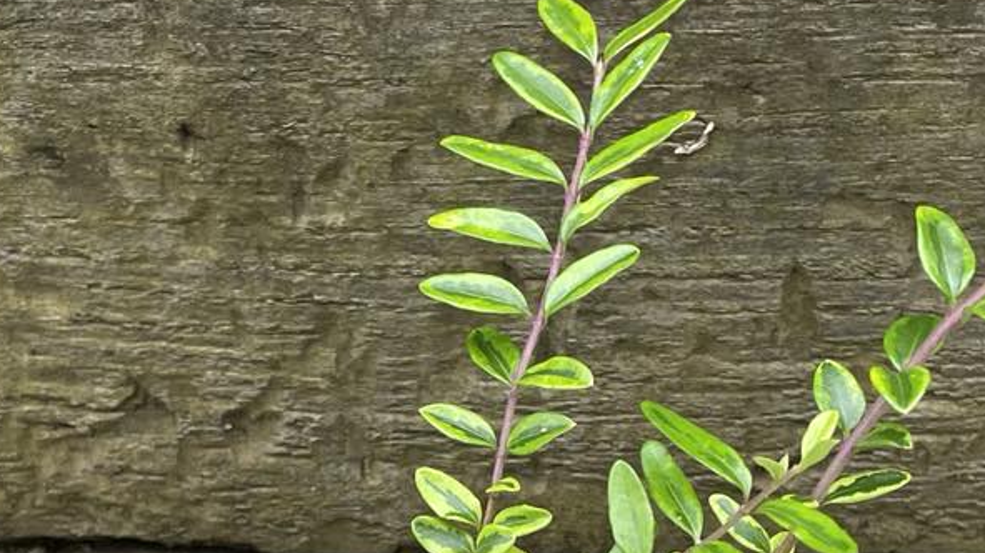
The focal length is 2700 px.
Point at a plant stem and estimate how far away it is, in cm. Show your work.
Pixel: (542, 302)
Edge pixels: (489, 515), (599, 62)
Size in pixels = √((599 − 489)² + (515 − 62)²) = 466 px
Real size ≈ 7.4 cm
Depth = focal length × real size / size in pixels = 2700 × 7.4 / 466 = 42.9 cm
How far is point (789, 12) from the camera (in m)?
0.493
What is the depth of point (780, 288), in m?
0.525
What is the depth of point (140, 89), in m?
0.502
